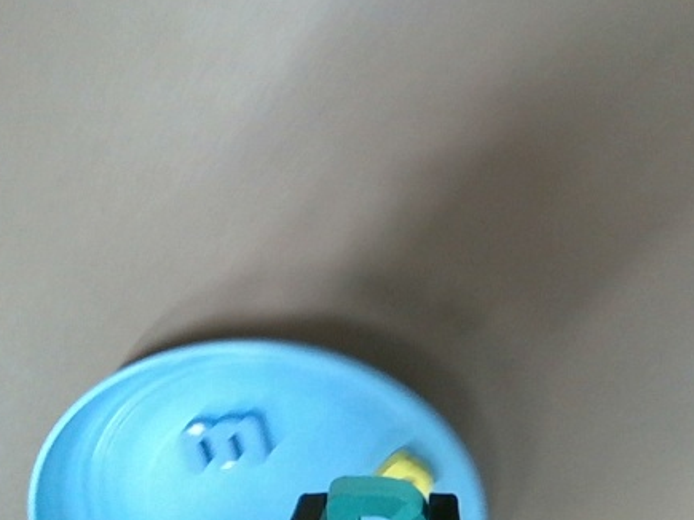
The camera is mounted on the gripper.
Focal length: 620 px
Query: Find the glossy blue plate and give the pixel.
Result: (x=123, y=447)
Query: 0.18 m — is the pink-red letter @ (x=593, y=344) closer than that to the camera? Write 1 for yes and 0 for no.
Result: not in the image
